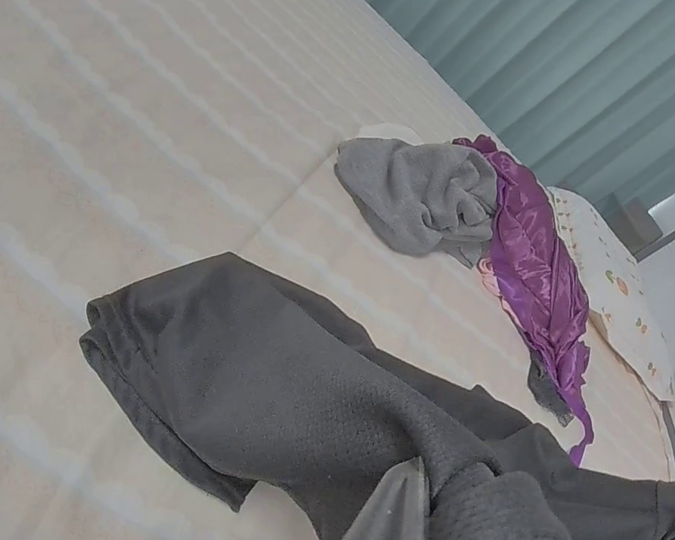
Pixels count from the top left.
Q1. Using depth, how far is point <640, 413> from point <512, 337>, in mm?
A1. 500 mm

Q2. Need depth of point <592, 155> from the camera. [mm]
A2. 1387 mm

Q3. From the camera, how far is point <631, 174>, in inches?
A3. 53.1 in

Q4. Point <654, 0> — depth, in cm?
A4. 95.4 cm

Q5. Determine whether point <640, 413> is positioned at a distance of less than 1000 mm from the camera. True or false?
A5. true

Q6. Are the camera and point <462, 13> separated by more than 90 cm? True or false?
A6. true

